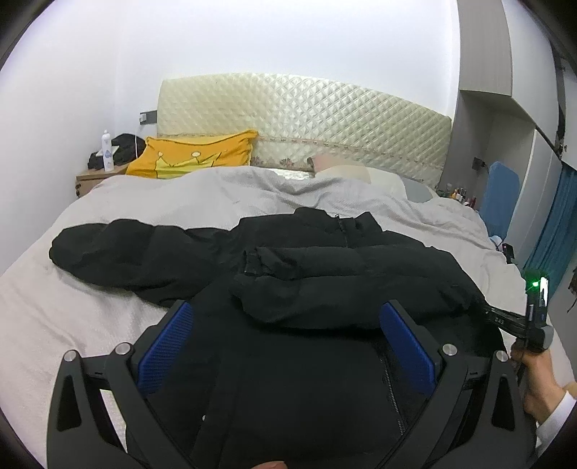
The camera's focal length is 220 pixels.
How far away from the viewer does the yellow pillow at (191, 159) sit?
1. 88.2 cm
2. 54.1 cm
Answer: 1
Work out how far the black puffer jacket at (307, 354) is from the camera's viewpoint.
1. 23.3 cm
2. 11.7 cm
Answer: 1
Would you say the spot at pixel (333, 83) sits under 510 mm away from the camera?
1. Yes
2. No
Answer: 2
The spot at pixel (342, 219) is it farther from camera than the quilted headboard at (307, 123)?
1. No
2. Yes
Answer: 1
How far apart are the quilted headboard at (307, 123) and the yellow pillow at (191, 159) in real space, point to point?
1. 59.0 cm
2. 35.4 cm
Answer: 1
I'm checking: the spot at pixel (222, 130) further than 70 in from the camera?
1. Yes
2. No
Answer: 2
